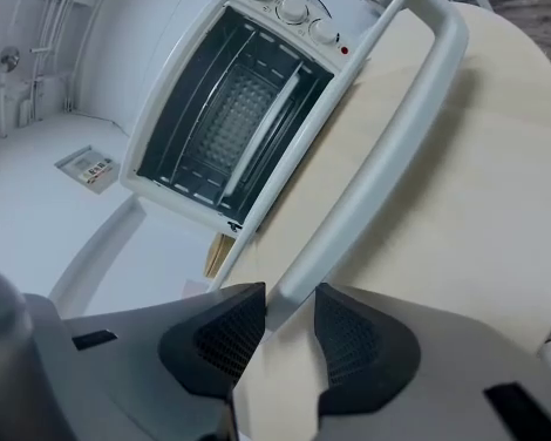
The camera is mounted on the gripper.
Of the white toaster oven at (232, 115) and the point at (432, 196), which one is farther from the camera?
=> the white toaster oven at (232, 115)
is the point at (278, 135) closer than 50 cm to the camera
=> yes
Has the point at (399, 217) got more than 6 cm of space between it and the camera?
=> yes
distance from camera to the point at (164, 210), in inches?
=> 54.8 in
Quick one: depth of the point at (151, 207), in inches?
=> 52.5 in
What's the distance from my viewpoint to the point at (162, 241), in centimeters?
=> 125.4 cm
